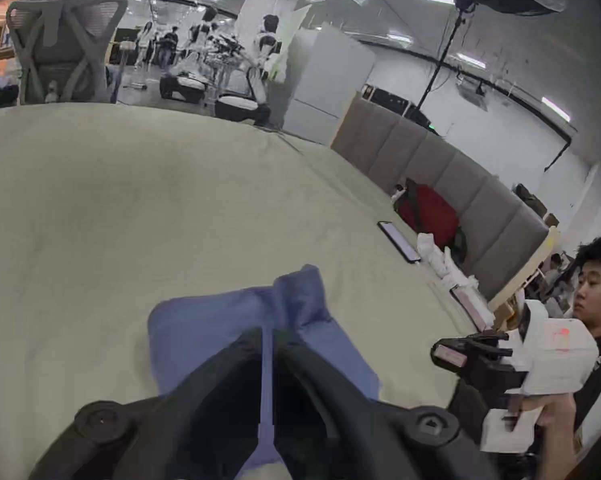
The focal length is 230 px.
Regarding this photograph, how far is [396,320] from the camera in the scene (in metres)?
0.371

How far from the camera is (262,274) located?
0.313 metres

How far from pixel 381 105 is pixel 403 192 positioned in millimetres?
3908

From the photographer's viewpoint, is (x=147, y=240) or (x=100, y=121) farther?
(x=100, y=121)

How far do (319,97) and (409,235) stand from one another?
9.398ft

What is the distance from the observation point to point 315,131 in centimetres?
318.1

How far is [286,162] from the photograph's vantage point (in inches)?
28.33

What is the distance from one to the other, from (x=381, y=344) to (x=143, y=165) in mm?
535

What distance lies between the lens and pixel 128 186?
0.309m

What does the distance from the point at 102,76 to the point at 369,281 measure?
1.236 metres

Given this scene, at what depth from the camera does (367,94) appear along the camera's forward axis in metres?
3.930

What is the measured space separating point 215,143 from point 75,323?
0.599 m

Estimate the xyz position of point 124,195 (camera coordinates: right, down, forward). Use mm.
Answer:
(-280, -71, 289)

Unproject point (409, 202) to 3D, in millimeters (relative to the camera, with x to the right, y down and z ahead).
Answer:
(413, -136, 800)

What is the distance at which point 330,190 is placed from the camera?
2.274 ft

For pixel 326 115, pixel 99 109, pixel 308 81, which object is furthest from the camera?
pixel 326 115

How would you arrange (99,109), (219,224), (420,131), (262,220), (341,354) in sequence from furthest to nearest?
(420,131) > (99,109) > (262,220) > (219,224) > (341,354)

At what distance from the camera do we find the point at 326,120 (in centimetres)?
308.9

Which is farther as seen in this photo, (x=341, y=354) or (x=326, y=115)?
(x=326, y=115)

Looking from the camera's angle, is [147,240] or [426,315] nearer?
[147,240]

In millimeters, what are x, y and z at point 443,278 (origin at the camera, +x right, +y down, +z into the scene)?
(431, 117, 607)

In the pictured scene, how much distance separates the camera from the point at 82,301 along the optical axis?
156 millimetres

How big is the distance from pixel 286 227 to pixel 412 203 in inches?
22.83
